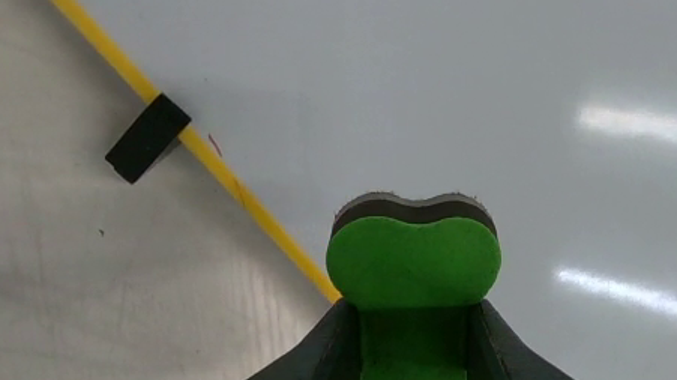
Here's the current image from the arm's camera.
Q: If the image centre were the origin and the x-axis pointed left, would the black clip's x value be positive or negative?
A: Positive.
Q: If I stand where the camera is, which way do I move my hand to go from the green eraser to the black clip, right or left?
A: Left.
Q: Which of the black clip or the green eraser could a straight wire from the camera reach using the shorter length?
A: The green eraser.
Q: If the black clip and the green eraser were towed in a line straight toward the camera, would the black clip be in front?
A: No.
